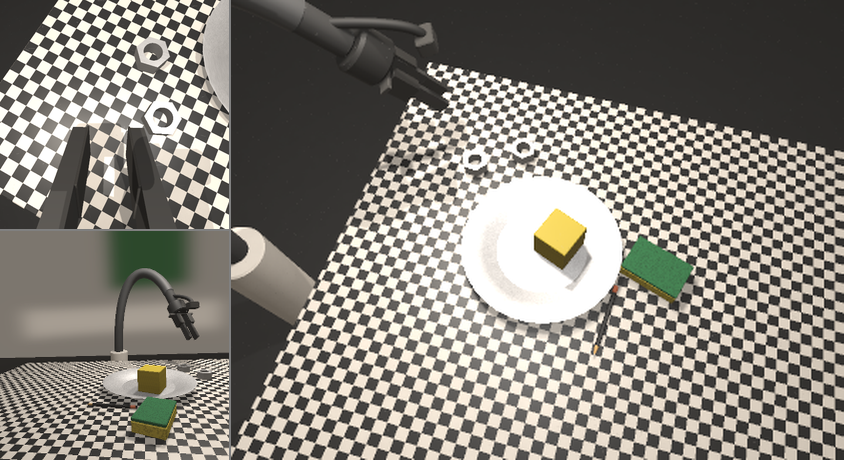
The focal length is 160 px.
(1) In the photo, does the nut @ column 169, row 115 appear to the left of the hand? Yes or no?
Solution: No.
(2) Moving forward 0.2 m along where it's aimed, does the hand stay short of the nut @ column 169, row 115? Yes or no?
Solution: No.
